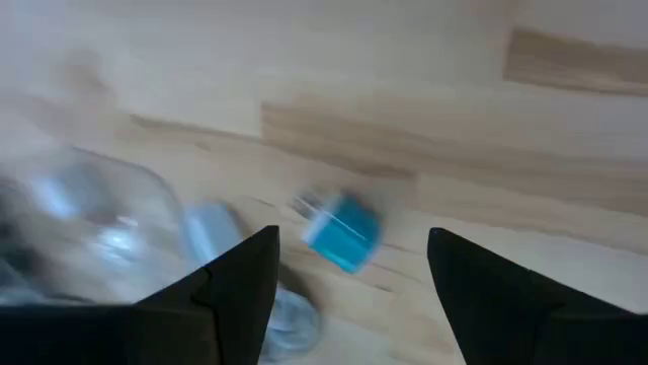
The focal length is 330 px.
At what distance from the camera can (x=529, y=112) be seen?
129 millimetres

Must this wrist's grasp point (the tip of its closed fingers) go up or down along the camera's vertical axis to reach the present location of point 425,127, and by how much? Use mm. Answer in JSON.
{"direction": "up", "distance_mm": 44}

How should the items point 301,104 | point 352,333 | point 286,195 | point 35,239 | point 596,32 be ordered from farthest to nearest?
point 35,239 → point 352,333 → point 286,195 → point 301,104 → point 596,32

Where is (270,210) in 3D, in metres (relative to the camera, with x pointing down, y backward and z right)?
(0.017, -0.214, -0.035)

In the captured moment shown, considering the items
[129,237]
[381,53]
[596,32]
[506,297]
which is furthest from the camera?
[129,237]

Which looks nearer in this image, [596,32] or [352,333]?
[596,32]

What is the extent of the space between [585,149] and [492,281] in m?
0.09

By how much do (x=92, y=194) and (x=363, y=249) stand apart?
0.27 metres

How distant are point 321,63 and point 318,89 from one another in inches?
0.49

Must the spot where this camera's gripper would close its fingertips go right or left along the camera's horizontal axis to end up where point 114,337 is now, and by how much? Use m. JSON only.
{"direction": "left", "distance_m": 0.034}

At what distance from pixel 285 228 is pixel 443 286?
136 mm

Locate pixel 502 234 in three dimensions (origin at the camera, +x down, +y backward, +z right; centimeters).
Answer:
(2.4, -15.7, 8.5)

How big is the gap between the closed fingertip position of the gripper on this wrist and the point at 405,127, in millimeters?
68

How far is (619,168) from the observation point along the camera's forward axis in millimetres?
126

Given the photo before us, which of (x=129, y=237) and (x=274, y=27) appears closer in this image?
(x=274, y=27)

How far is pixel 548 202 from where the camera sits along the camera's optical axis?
14.2 cm

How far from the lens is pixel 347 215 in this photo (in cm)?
16.5

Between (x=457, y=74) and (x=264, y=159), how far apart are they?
0.11 meters

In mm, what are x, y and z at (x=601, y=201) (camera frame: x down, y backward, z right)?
(7, -133, 113)

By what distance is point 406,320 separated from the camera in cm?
20.9

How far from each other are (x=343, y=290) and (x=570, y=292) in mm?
167

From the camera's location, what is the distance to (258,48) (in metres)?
0.16

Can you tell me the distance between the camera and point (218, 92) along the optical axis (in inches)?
7.35

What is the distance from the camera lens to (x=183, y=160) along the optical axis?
226 mm

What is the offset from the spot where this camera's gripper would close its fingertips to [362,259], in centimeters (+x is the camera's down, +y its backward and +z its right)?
(1.8, -5.2, 0.8)

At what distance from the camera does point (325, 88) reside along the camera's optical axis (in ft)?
0.52

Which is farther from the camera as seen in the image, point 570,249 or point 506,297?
point 570,249
